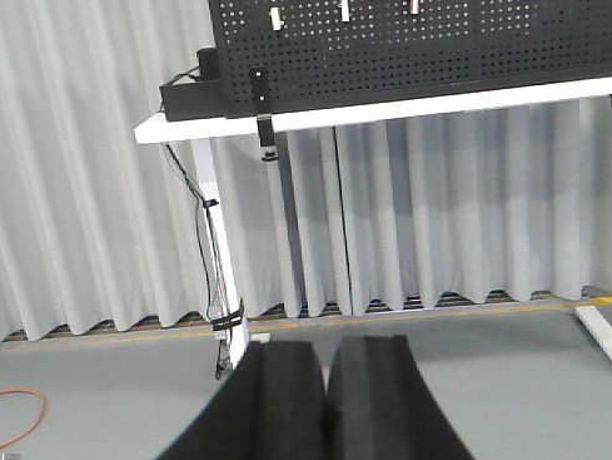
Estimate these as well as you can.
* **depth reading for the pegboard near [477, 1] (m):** 1.1
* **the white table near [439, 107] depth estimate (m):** 1.1
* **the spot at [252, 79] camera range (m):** 1.2
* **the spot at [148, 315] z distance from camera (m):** 2.2
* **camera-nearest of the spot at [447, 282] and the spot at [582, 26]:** spot at [582, 26]
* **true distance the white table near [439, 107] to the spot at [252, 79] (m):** 0.4
